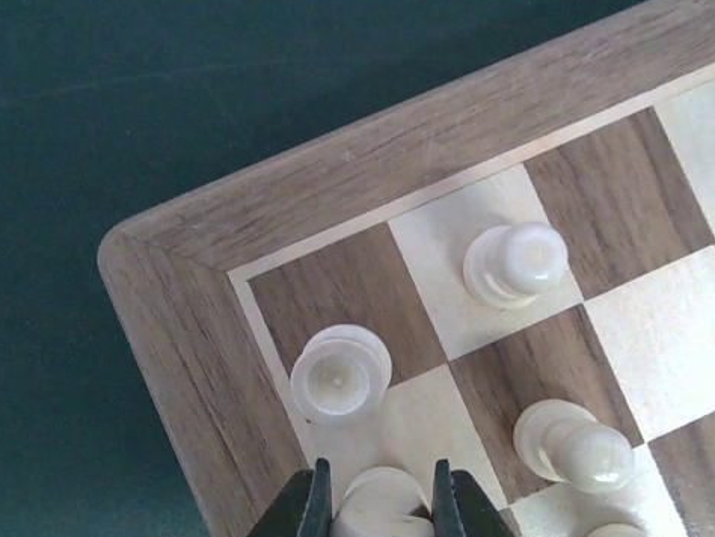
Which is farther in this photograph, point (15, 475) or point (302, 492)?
point (15, 475)

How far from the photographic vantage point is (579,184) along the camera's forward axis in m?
0.118

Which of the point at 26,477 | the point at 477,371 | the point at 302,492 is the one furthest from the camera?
the point at 26,477

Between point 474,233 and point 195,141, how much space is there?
7.3 cm

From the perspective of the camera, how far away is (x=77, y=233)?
0.475 feet

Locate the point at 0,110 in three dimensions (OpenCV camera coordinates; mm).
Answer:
(-87, -38, 148)

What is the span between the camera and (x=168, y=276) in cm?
11.8

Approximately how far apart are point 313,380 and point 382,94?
0.283ft

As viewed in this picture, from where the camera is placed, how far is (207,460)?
0.376ft

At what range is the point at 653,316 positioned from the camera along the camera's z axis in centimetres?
11.5

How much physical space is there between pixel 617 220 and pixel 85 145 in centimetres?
12.4

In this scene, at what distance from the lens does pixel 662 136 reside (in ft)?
0.389

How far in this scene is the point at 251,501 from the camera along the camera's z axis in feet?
0.372

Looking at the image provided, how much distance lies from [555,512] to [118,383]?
0.334 feet

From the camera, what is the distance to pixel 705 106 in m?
0.119

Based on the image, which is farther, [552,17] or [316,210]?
[552,17]

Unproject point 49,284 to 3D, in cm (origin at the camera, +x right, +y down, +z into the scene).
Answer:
(-7.4, 0.4, 14.4)

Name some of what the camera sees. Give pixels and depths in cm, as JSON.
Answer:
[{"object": "board", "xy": [394, 144], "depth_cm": 12.0}]
